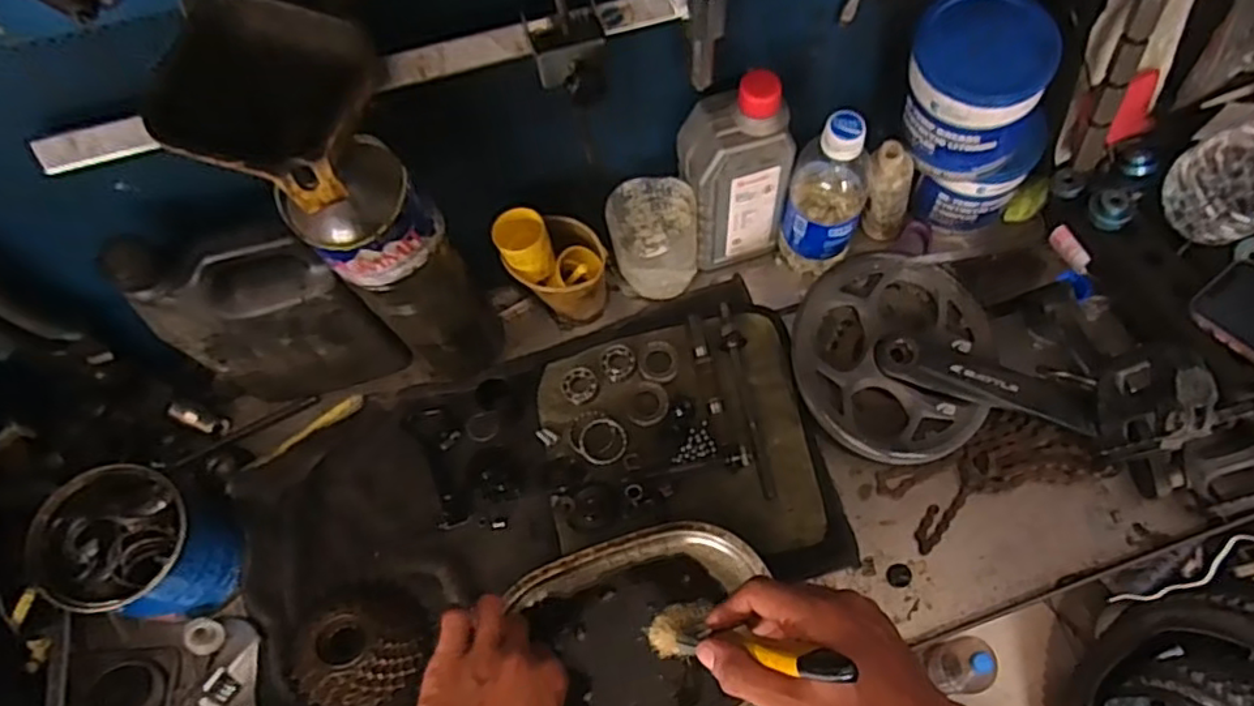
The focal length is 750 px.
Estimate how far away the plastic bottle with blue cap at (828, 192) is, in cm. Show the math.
Edges: (849, 109), (807, 274)
Actual span ≈ 14.0 cm
Span in the image = sqrt((849 - 807)^2 + (274 - 109)^2) = 170 px
Distance = focal length * actual span / span in the image = 750 * 14.0 / 170 = 61.8 cm
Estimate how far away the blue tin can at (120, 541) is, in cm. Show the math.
Edges: (25, 541), (244, 541)
Actual span ≈ 15.9 cm
Span in the image = 244 - 25 = 219 px
Distance = focal length * actual span / span in the image = 750 * 15.9 / 219 = 54.5 cm
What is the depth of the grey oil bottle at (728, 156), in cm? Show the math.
Edges: (724, 93), (758, 254)
Actual span ≈ 13.3 cm
Span in the image = sqrt((758 - 724)^2 + (254 - 93)^2) = 165 px
Distance = focal length * actual span / span in the image = 750 * 13.3 / 165 = 60.5 cm
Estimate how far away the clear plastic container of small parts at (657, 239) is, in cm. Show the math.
Edges: (651, 177), (651, 300)
Actual span ≈ 10.4 cm
Span in the image = 300 - 177 = 123 px
Distance = focal length * actual span / span in the image = 750 * 10.4 / 123 = 63.4 cm
